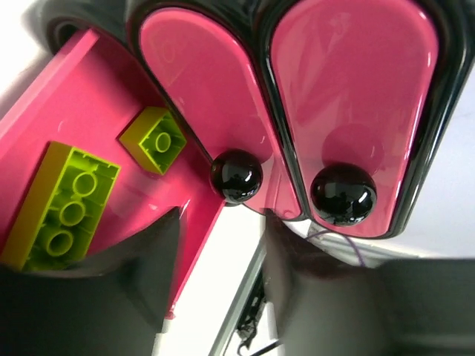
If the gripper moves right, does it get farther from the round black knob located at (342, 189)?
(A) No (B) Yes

(A)

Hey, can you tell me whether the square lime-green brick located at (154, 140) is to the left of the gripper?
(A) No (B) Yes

(B)

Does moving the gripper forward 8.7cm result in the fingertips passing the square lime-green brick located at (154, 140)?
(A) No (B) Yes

(B)

